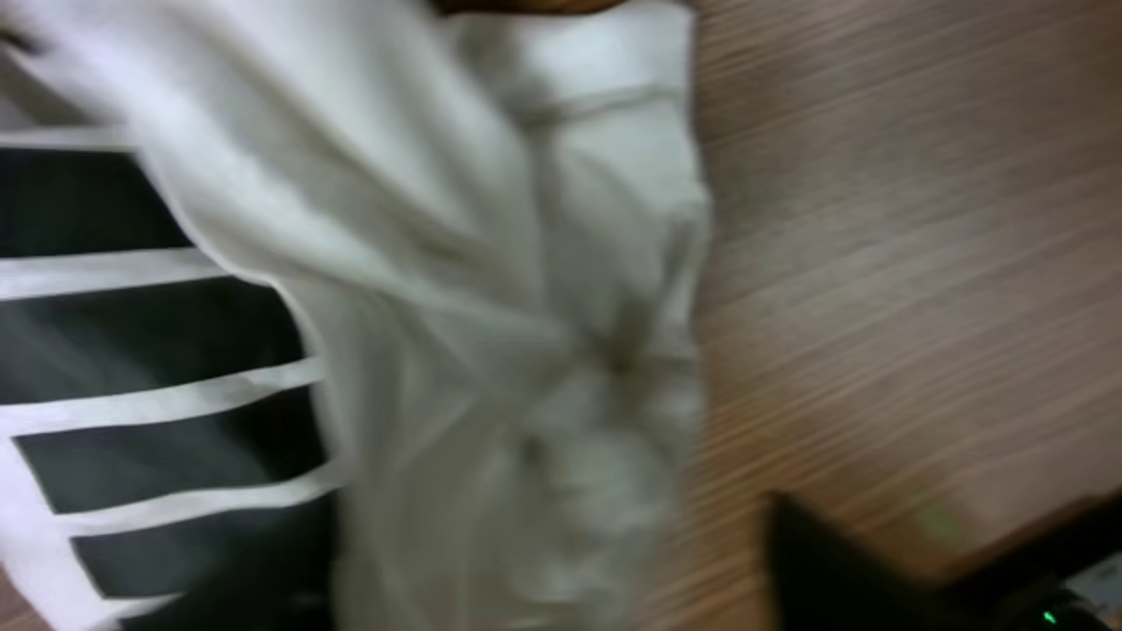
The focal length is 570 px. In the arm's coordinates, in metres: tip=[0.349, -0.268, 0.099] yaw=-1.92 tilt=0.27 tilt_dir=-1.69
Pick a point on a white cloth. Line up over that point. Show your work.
White cloth: at (430, 172)
Where the gripper would land: (482, 318)
Offset right in the picture ≈ -0.012 m
Offset up in the picture ≈ 0.044 m
Picture right, in the arm's axes = (cos(yaw), sin(yaw)) = (cos(-1.92), sin(-1.92)) = (-0.342, -0.940)
Picture up, in the arm's axes = (-sin(yaw), cos(yaw)) = (0.940, -0.342)
Move = offset right × picture right + offset up × picture up = -0.012 × (-0.342, -0.940) + 0.044 × (0.940, -0.342) = (0.045, -0.004) m
New position = tip + move = (0.349, -0.268) + (0.045, -0.004) = (0.394, -0.272) m
Length of the move = √(0.045² + (-0.004)²) = 0.045 m
Lined up before moving (within 0.02 m)? 0.045 ≥ 0.02, so no
